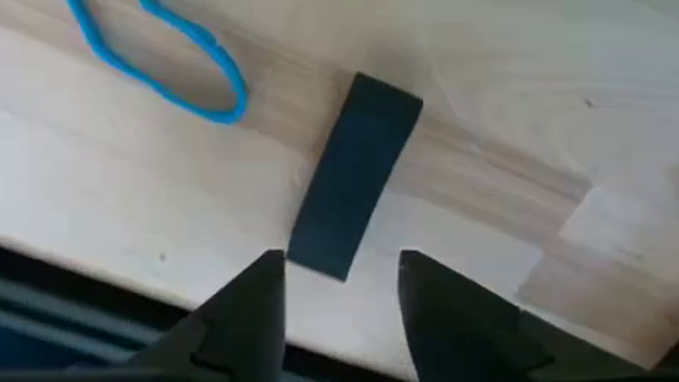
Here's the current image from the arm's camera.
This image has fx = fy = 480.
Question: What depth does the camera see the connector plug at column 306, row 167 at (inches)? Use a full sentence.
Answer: I can't answer that: there isn't a connector plug in the photo.

Question: The spot at pixel column 127, row 259 — depth (inches)? Use a full sentence.
Answer: The camera is separated from the spot at pixel column 127, row 259 by 5.8 in.

Question: Can the camera see the black strip right now?
Answer: yes

Question: Let me know whether the spot at pixel column 407, row 305 is farther from the camera than 5.6 in.
Answer: no

